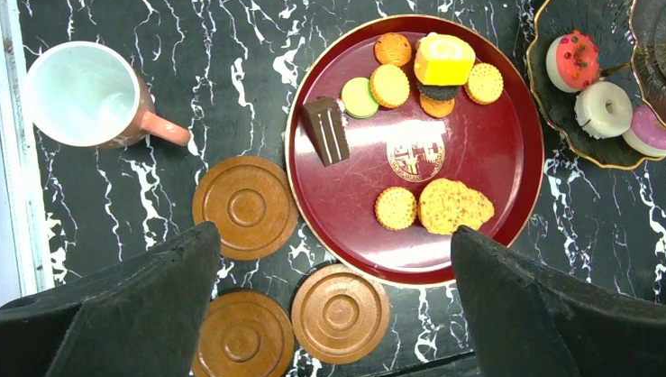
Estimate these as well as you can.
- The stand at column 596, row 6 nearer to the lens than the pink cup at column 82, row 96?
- no
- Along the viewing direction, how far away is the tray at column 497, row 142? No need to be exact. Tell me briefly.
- Looks like 467 millimetres.
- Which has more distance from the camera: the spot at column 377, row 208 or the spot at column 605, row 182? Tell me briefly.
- The spot at column 605, row 182 is deeper.
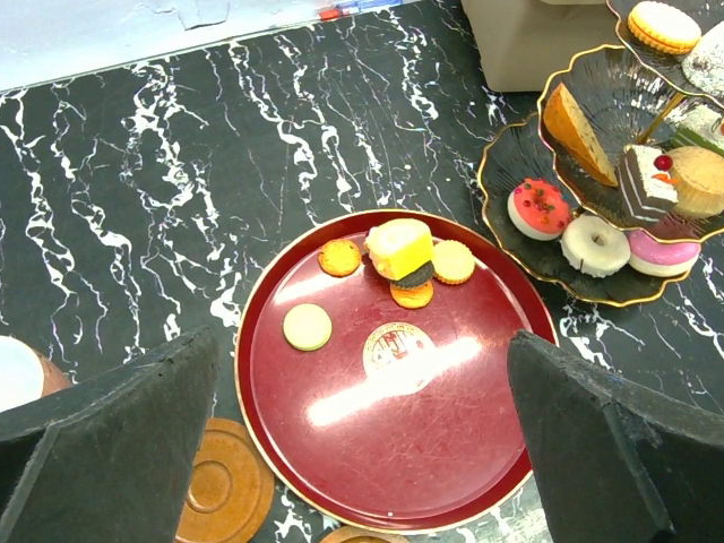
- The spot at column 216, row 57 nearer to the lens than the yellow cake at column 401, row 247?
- no
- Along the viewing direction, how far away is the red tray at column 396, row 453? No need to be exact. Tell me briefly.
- Looks like 431 millimetres.
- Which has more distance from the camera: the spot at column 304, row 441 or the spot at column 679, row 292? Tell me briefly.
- The spot at column 679, row 292 is deeper.
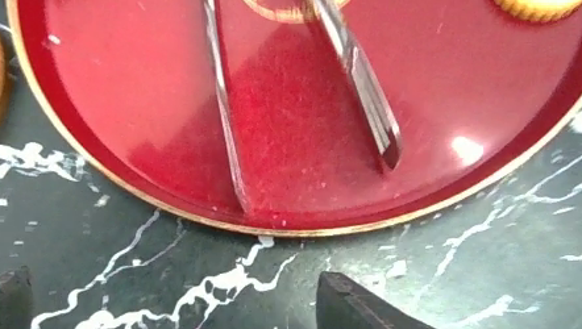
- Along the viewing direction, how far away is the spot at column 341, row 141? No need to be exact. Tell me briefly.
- Looks like 282 millimetres.
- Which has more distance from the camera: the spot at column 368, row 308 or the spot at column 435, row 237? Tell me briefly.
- The spot at column 435, row 237 is deeper.
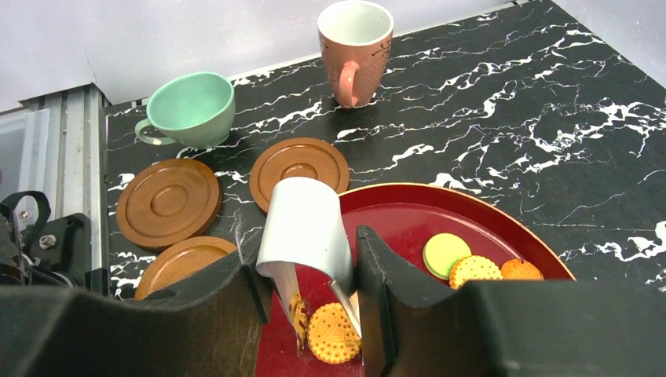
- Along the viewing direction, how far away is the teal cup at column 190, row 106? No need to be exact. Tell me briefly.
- Looks like 407 millimetres.
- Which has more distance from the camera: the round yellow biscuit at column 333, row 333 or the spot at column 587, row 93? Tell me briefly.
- The spot at column 587, row 93 is deeper.
